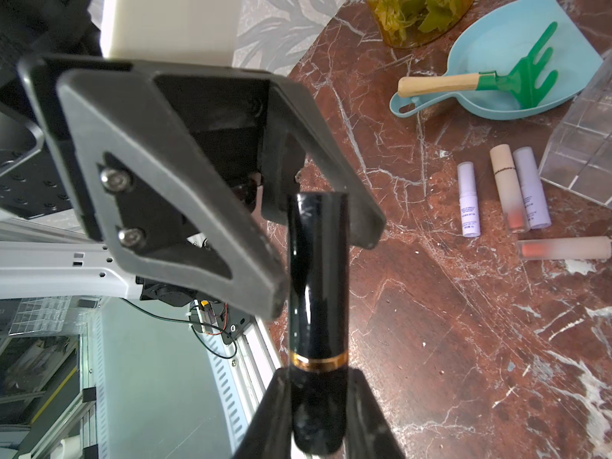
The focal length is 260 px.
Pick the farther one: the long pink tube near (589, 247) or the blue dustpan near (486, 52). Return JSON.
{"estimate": "blue dustpan"}
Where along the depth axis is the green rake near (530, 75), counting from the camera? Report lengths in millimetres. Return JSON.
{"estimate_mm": 280}
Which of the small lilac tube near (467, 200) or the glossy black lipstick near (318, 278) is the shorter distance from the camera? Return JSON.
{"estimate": "glossy black lipstick"}
